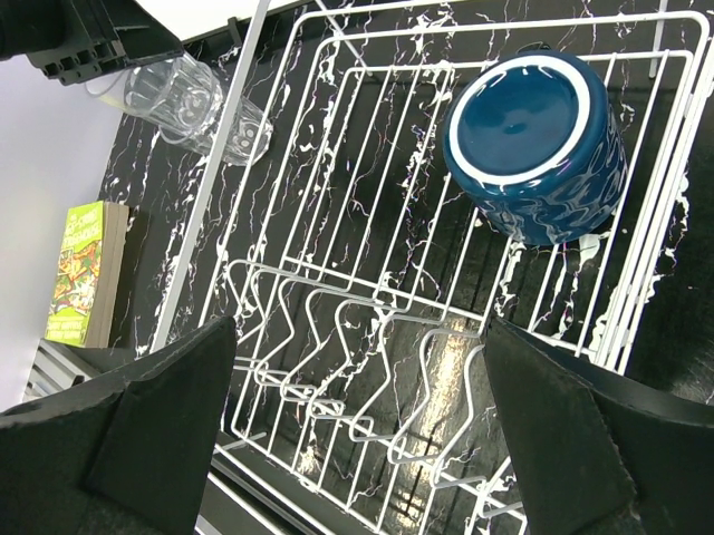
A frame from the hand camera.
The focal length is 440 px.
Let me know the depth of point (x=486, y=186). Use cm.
22 centimetres
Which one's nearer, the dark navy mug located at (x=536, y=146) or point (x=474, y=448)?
The dark navy mug located at (x=536, y=146)
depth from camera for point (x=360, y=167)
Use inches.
16 inches
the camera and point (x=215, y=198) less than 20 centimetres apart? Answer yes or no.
No
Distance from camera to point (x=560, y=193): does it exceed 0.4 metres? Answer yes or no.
No
